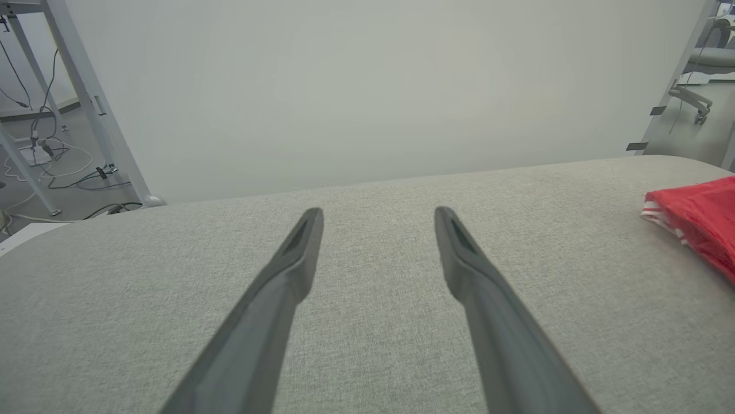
**Question:** Where along the depth axis is the point at 269,77, counting from the camera (cm)?
**Answer:** about 50.2 cm

**Question:** Which of the point at 221,173 and the point at 186,310 is the camera farther from?
**Answer:** the point at 221,173

**Question:** quick q: the point at 139,114 farther from cam than the point at 86,388? (yes/no)
**Answer:** yes

**Question:** What's the depth to the point at 175,352 (cm)?
**Answer:** about 18.3 cm

**Question:** How far does the camera sit from the point at 111,338 (cm)?
**Answer:** about 19.2 cm

